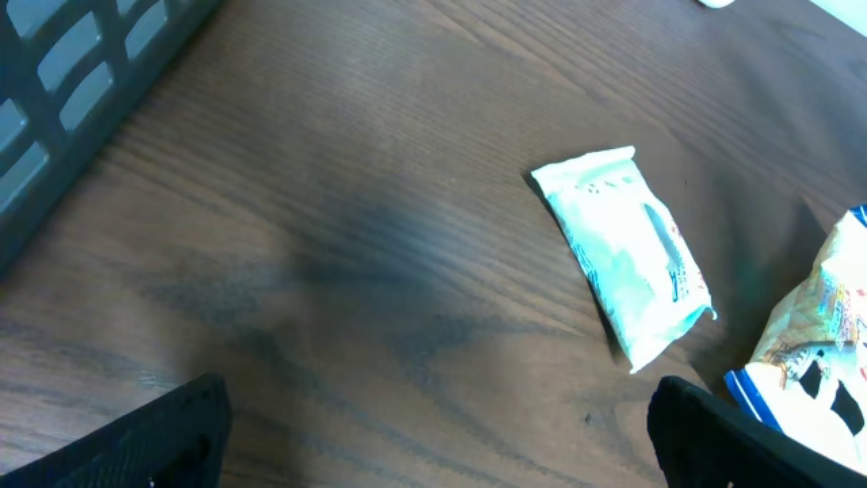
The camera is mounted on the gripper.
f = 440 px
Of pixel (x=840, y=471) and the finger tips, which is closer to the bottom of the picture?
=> pixel (x=840, y=471)
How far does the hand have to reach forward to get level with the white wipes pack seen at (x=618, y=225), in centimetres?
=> 15.7 cm
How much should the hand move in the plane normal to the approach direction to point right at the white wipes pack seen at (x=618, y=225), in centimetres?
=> right by 10.3 cm, down by 2.7 cm
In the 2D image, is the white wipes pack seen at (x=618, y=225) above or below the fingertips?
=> above
